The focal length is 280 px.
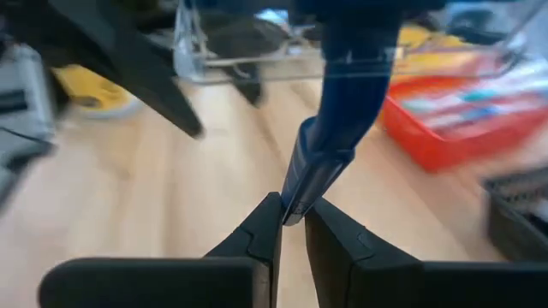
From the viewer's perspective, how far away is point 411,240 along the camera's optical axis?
0.24m

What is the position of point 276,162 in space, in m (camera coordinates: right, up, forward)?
(0.006, -0.009, 0.331)

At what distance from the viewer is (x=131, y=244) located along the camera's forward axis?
26.9 cm

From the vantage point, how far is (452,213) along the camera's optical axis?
25.3 centimetres

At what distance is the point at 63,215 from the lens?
0.31m

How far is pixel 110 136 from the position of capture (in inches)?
16.56

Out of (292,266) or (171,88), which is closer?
(171,88)

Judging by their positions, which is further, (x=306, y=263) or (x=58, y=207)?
(x=58, y=207)

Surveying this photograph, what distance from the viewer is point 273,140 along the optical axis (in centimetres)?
36.6

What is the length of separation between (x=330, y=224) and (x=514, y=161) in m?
0.32

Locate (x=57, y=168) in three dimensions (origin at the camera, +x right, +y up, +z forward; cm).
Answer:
(-29.1, -1.8, 37.5)

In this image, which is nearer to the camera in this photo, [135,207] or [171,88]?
[171,88]

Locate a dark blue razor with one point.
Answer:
[337, 102]

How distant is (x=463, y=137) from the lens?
0.25 metres

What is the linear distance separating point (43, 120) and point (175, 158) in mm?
271

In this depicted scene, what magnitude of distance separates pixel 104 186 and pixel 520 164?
46.6cm

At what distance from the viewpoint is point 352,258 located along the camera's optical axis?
61 mm
